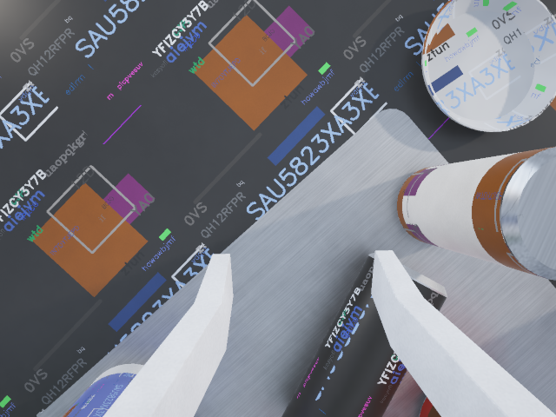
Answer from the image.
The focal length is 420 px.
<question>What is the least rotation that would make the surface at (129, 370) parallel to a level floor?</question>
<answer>89°</answer>
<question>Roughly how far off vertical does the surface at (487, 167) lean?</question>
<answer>0°</answer>
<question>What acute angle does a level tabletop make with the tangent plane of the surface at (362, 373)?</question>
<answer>12°</answer>
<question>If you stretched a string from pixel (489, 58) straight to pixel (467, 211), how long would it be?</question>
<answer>16 cm</answer>
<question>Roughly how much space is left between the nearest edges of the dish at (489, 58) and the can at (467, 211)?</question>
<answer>3 cm</answer>
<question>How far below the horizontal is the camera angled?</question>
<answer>87°</answer>
